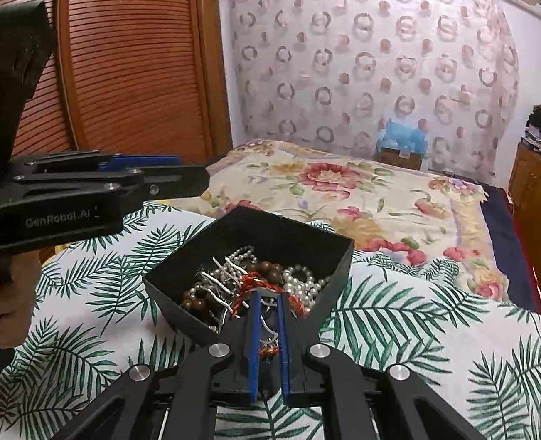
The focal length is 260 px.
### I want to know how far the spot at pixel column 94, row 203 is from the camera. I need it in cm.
~7.2 centimeters.

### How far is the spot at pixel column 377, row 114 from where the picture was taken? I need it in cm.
~172.6 centimeters.

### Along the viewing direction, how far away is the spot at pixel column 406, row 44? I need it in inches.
~52.1 inches.

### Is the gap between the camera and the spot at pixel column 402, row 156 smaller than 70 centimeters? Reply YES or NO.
NO.

